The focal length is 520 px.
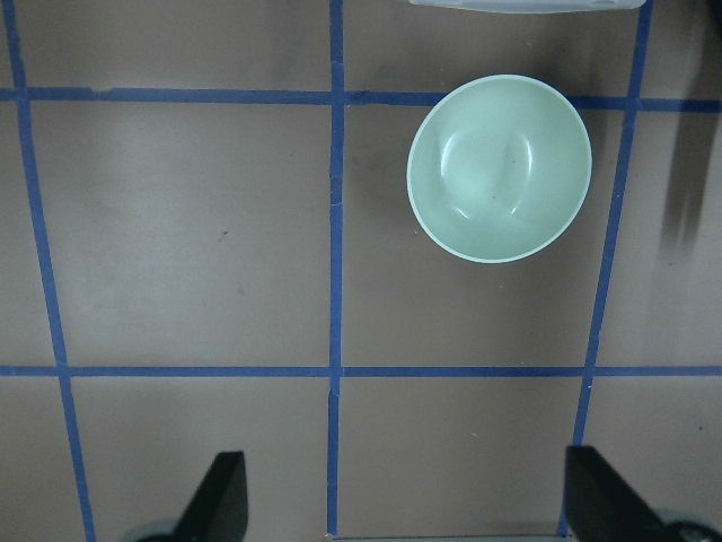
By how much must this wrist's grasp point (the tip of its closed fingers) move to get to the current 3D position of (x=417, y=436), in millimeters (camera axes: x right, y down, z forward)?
(41, 103, 350)

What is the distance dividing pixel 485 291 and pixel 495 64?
19.0 cm

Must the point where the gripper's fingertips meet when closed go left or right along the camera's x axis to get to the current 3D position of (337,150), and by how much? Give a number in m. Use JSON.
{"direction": "left", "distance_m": 0.033}

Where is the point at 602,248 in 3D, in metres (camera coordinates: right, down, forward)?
(0.211, -0.019, 0.462)

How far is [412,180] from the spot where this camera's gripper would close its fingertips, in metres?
0.260

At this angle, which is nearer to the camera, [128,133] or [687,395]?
[128,133]

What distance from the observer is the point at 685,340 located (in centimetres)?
49.1

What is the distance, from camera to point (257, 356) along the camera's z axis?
0.480 m

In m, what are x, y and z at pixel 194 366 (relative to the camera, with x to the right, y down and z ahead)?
(-0.155, 0.087, 0.481)

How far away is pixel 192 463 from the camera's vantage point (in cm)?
51.1

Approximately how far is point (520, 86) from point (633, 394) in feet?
1.050

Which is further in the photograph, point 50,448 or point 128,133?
point 50,448

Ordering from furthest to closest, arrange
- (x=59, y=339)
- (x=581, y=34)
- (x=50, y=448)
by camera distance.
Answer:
(x=50, y=448) → (x=59, y=339) → (x=581, y=34)

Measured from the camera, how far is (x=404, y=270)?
0.461 meters

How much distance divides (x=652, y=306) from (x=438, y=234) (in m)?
0.229

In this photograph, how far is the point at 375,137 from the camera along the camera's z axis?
0.427 meters

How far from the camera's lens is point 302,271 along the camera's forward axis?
457mm

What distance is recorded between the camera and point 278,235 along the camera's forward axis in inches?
17.60

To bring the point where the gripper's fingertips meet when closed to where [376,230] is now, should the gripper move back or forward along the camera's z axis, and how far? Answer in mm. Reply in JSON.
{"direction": "forward", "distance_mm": 290}

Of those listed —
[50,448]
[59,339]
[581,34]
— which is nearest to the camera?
[581,34]

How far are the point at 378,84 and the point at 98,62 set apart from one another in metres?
0.216

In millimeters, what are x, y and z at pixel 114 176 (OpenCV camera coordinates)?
(-203, -77, 427)

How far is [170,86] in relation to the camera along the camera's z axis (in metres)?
0.409

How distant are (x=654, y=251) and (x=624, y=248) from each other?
0.092 ft

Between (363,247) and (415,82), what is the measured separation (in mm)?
140

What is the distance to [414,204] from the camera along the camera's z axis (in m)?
0.388
